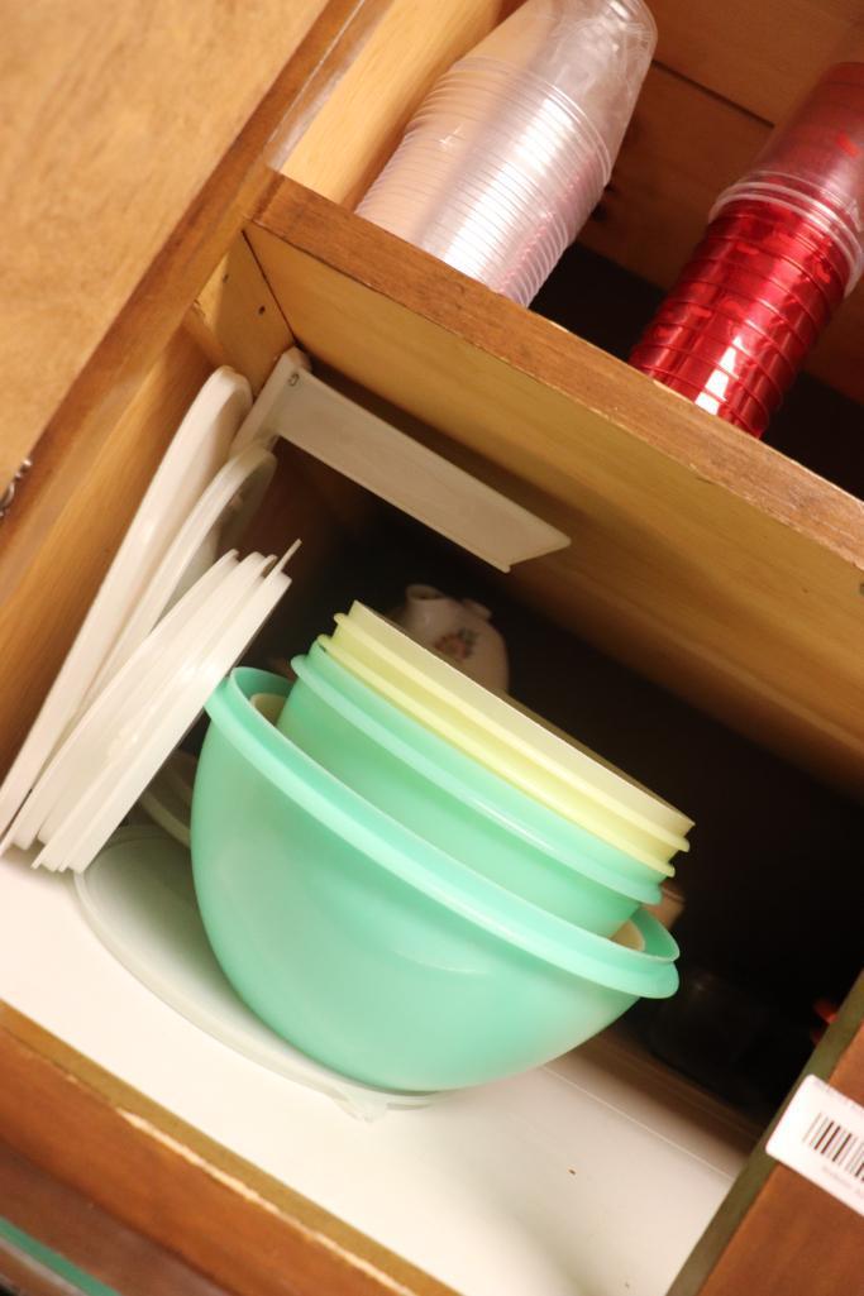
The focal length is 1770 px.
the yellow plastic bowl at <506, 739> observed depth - 35.2 inches
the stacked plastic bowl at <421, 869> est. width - 10.5 inches
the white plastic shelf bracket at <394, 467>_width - 1.4 inches
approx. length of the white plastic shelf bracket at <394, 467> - 7.2 inches
